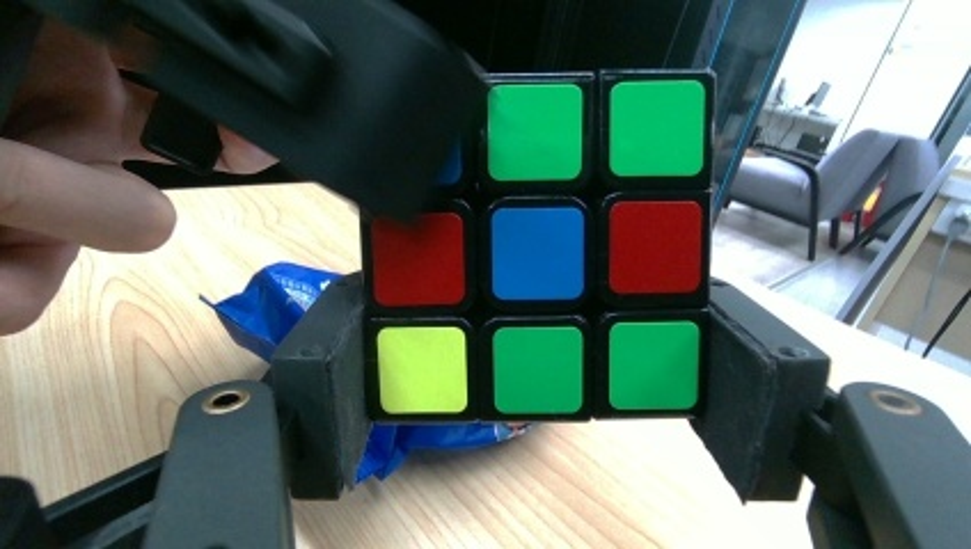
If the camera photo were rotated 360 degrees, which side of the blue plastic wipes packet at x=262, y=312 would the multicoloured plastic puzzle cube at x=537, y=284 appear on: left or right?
right

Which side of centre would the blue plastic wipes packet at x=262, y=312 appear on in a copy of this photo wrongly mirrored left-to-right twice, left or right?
left

